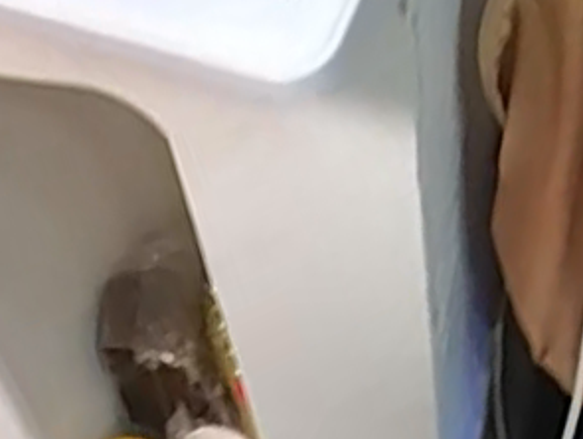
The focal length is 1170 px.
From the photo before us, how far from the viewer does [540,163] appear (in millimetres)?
536

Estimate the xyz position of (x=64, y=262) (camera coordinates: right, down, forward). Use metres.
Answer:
(-0.160, 0.030, 0.840)

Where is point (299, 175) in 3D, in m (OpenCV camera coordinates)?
(0.003, -0.019, 0.504)

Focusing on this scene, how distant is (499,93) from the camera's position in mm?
524

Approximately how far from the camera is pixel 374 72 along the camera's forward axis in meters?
0.417

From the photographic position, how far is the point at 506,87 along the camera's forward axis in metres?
0.520

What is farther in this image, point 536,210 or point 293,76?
point 536,210

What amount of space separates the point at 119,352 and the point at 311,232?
16.95 inches

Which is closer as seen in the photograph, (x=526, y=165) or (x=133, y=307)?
(x=526, y=165)

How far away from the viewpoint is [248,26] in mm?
382

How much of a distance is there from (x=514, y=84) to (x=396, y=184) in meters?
0.079

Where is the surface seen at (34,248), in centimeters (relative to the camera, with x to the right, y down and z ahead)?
(-17.4, 1.9, 81.0)

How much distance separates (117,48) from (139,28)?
14mm

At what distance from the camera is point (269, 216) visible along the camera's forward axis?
53.7 cm

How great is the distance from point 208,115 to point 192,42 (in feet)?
0.293

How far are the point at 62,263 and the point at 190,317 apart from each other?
0.471 feet

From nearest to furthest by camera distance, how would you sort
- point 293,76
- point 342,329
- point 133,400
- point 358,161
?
point 293,76
point 358,161
point 342,329
point 133,400

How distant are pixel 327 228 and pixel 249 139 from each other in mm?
65

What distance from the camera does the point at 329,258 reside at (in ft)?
1.801

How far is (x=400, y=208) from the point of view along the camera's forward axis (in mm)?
496

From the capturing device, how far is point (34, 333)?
2.823 feet

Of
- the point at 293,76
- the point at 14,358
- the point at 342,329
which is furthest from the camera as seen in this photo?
the point at 14,358
